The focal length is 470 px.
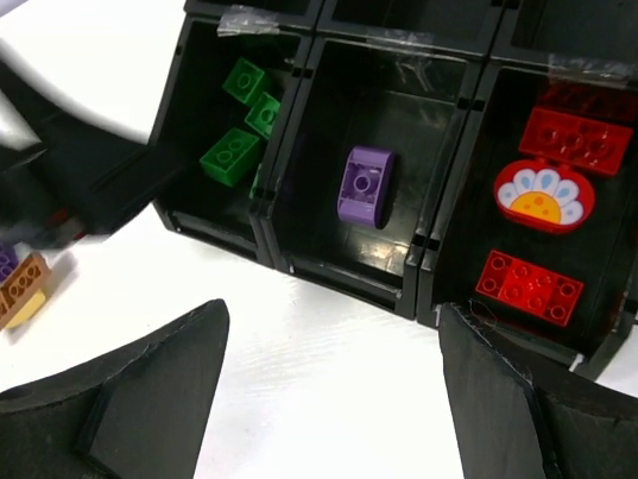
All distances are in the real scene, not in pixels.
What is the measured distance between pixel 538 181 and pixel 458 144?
0.066 metres

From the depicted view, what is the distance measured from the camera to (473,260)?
1.110 ft

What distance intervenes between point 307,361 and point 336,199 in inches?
5.46

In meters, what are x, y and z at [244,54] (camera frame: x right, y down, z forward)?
(-0.065, -0.161, 0.415)

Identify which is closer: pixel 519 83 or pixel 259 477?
pixel 519 83

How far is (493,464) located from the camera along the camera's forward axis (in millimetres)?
88

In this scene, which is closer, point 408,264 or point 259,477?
point 408,264

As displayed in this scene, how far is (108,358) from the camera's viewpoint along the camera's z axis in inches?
3.89

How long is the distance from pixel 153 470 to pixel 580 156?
30.8 cm

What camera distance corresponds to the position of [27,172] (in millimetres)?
236

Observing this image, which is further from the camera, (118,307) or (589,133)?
(118,307)

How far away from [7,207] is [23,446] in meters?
0.215

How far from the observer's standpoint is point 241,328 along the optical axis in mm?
419

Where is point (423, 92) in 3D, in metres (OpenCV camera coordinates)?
(0.082, -0.115, 0.362)

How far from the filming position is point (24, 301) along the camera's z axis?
0.496m

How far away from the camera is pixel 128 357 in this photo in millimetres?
99

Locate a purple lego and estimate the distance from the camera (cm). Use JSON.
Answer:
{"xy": [365, 184], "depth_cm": 37.0}

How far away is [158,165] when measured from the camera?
281 millimetres
